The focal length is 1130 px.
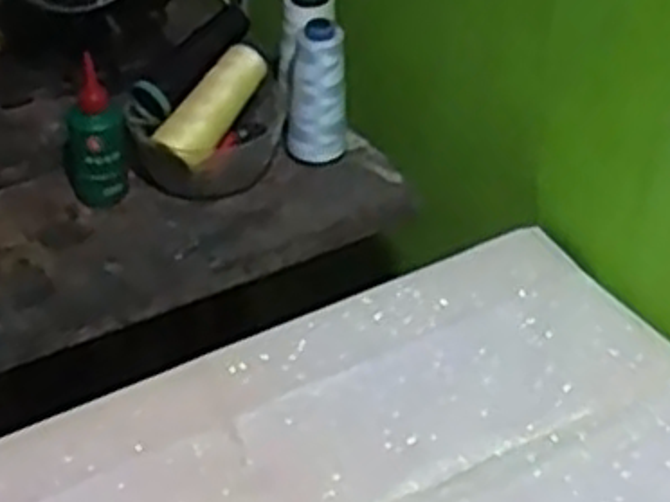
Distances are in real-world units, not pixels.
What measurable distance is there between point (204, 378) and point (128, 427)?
0.189 feet

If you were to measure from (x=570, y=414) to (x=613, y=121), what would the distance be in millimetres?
186

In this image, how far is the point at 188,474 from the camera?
64.6 centimetres

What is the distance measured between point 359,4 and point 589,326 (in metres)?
0.333

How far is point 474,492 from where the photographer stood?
2.141ft

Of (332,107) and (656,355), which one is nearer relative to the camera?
(656,355)

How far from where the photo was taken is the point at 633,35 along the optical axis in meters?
0.697

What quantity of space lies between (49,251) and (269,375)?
0.210 m

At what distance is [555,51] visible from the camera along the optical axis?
2.515ft

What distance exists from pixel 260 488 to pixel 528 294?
232 millimetres

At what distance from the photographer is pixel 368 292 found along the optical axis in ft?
2.476

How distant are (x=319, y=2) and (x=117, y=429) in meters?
0.367

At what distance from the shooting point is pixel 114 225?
828mm

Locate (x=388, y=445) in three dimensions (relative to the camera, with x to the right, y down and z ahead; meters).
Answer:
(0.030, 0.113, 0.668)

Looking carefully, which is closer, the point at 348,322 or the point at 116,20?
the point at 348,322

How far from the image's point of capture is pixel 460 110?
864mm

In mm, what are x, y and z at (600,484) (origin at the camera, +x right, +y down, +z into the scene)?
(147, 131, 659)

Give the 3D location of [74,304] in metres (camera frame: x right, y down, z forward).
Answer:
(-0.180, 0.038, 0.769)

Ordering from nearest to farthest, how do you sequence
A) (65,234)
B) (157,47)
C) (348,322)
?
(348,322) < (65,234) < (157,47)

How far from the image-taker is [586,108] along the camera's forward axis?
2.476ft

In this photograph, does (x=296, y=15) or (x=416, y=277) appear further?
(x=296, y=15)

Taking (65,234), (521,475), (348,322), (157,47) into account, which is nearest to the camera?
(521,475)
